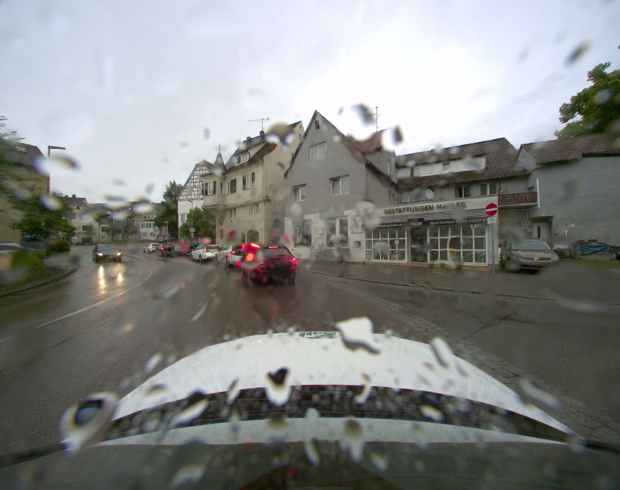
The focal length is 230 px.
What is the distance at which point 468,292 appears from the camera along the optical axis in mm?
7087

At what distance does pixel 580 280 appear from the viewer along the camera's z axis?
9290 millimetres

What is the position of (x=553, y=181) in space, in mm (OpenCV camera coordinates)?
(18186, -4625, 17658)

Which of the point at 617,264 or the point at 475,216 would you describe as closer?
the point at 475,216

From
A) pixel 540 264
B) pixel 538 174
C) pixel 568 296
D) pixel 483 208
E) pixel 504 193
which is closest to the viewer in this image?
pixel 568 296

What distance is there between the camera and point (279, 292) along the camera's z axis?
27.0ft

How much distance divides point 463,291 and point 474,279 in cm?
239

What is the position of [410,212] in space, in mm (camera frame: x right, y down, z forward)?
(5824, -1849, 14104)

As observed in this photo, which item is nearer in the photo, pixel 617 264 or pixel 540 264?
pixel 540 264

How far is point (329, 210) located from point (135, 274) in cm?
1251

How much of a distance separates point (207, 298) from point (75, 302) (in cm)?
403

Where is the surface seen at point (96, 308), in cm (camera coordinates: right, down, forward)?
(-553, 163, 590)

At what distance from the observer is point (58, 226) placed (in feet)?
40.7

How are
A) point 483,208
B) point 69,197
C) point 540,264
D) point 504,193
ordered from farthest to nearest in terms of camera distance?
point 504,193 > point 69,197 > point 483,208 > point 540,264

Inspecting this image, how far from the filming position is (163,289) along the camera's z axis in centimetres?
826

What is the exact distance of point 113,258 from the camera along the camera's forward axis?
21.0 metres

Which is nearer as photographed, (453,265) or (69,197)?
(453,265)

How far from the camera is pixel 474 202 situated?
12.2 meters

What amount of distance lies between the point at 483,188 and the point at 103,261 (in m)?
34.8

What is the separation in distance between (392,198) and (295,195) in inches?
356

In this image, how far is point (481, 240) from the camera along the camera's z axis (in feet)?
39.9

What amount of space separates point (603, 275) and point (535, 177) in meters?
11.5

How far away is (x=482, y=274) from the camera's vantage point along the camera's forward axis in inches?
397
